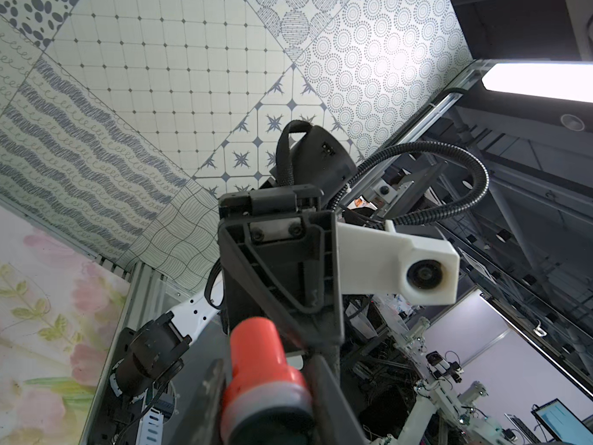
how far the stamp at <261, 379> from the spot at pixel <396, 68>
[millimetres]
760 millimetres.
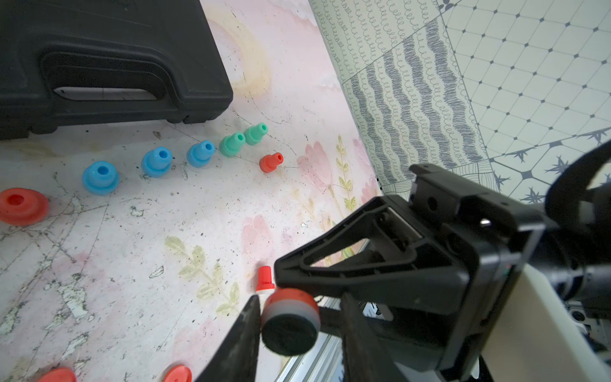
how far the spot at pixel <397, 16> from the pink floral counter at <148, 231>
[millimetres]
713 millimetres.
